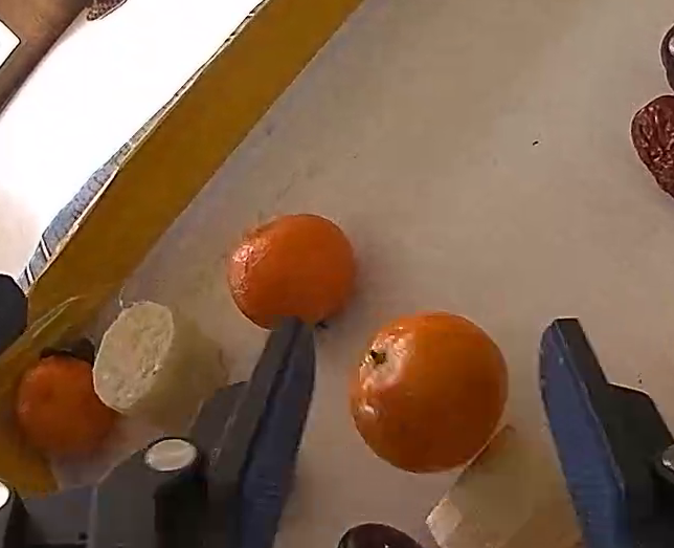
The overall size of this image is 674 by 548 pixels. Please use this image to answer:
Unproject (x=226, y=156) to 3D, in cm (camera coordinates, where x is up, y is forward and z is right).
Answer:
(4.5, 25.0, -4.4)

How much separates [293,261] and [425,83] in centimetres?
8.7

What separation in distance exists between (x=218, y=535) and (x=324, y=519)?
10.6cm

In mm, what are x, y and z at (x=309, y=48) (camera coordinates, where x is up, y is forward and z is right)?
(90, 247, -12)

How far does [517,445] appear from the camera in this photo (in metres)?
0.130

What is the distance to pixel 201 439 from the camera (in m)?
0.092

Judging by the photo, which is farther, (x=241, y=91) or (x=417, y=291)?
(x=241, y=91)

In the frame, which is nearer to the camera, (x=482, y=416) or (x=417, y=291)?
(x=482, y=416)

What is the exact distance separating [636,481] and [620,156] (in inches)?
4.94

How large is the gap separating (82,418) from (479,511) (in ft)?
0.484

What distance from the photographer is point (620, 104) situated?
177mm

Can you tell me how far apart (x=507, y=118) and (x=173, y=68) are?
1.889 meters

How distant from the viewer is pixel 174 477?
3.14 inches

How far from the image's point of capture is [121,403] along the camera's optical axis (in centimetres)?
18.9

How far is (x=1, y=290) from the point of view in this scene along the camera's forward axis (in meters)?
0.150

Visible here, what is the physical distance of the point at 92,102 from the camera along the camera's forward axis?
2138mm

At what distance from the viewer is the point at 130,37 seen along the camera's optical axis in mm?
2206

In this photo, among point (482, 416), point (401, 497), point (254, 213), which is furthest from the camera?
point (254, 213)

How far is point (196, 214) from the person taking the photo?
248 mm

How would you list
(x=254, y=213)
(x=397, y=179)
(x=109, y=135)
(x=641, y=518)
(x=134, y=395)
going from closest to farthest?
(x=641, y=518) → (x=134, y=395) → (x=397, y=179) → (x=254, y=213) → (x=109, y=135)

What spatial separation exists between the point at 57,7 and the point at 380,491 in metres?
3.129

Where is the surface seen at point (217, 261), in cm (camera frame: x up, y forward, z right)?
(0.4, 23.5, -4.4)

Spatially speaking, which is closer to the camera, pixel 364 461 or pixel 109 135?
pixel 364 461
